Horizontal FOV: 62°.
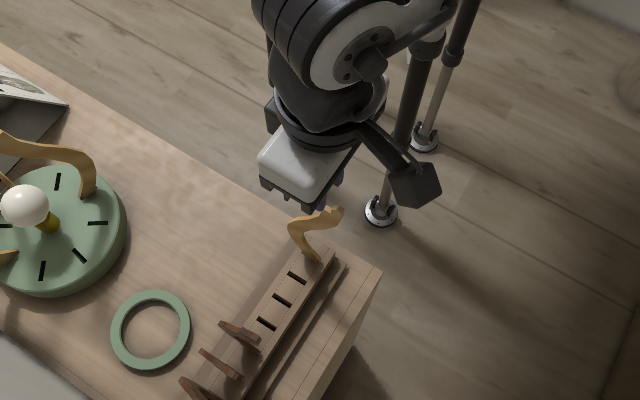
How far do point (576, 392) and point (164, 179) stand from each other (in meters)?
1.182

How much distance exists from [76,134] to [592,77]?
160.0 cm

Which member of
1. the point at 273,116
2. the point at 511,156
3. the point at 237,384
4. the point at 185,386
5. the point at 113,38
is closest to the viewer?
the point at 273,116

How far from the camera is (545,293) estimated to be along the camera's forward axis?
4.823 feet

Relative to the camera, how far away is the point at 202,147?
164.5 centimetres

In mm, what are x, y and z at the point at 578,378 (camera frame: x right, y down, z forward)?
(672, 464, 1383)

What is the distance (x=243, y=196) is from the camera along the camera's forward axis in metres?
0.798

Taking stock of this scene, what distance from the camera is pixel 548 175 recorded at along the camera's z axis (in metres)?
1.611

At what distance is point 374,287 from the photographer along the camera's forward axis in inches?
29.32

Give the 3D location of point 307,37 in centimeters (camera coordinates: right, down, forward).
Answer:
(-0.6, -7.7, 25.4)

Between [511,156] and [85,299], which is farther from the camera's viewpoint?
[511,156]

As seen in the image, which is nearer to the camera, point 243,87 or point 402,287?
point 402,287

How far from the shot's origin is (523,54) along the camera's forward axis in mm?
1786

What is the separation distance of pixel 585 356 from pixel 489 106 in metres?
0.790

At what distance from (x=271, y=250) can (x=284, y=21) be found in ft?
1.738

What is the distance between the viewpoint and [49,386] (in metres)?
0.616

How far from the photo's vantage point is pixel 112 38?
1.808m

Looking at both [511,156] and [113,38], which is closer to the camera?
[511,156]

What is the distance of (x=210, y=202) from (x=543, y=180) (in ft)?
3.828

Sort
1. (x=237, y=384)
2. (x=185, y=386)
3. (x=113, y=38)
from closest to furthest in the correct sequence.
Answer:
(x=185, y=386), (x=237, y=384), (x=113, y=38)

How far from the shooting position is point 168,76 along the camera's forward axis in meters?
1.748

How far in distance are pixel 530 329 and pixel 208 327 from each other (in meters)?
1.024

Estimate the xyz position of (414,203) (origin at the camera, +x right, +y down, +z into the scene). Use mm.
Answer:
(59, 2, 335)
